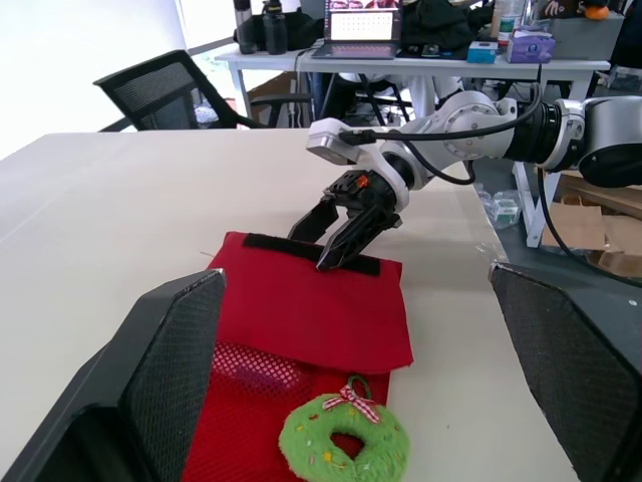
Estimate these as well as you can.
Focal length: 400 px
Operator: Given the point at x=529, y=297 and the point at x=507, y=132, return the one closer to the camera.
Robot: point at x=529, y=297
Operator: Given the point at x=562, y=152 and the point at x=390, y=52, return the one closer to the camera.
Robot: point at x=562, y=152
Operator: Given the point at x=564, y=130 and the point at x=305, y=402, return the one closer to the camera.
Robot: point at x=305, y=402
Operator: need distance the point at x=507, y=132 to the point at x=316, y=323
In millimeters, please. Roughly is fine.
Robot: 232
